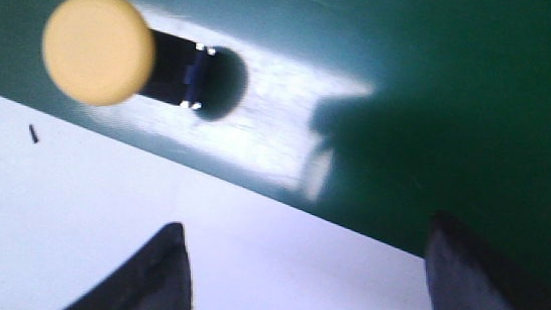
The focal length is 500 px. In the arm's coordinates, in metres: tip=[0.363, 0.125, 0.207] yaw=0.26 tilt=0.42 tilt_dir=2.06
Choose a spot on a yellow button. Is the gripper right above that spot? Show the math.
Yellow button: at (98, 40)
Where the gripper would land: (339, 201)
Error right in the picture ≈ -0.070 m
Error up in the picture ≈ 0.061 m
Picture right, in the arm's axes = (cos(yaw), sin(yaw)) = (cos(0.26), sin(0.26)) = (0.966, 0.257)
Picture up, in the arm's axes = (-sin(yaw), cos(yaw)) = (-0.257, 0.966)
Move = error right × picture right + error up × picture up = -0.070 × (0.966, 0.257) + 0.061 × (-0.257, 0.966) = (-0.083, 0.041) m
Goal = tip + move = (0.363, 0.125) + (-0.083, 0.041) = (0.280, 0.166) m
Distance to move = √((-0.083)² + 0.041²) = 0.093 m
Lined up (within 0.02 m)? 0.093 ≥ 0.02, so no
